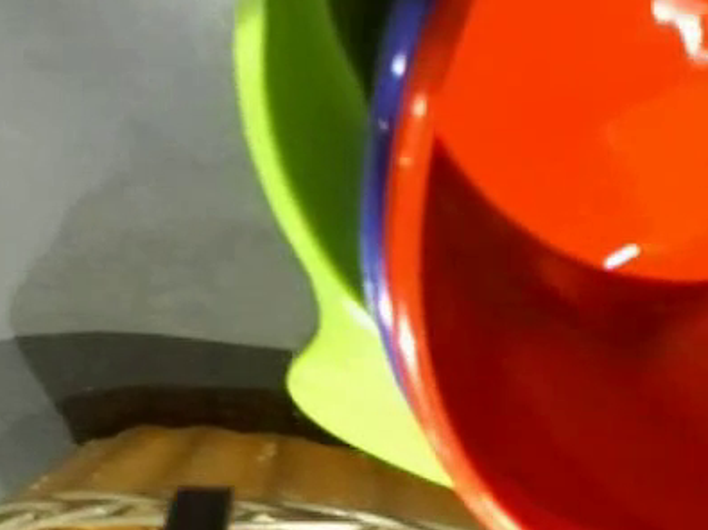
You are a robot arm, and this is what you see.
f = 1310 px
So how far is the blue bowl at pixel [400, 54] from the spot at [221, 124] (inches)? 6.0
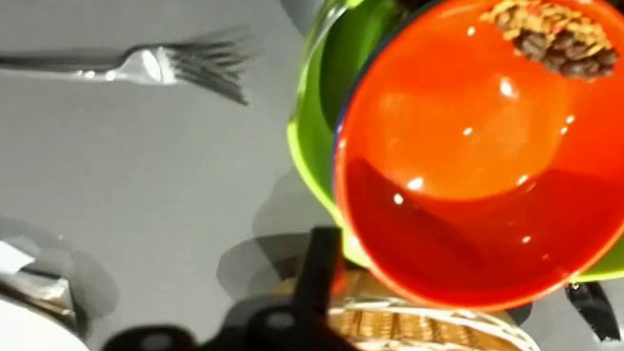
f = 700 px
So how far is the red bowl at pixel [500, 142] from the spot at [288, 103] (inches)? 4.7
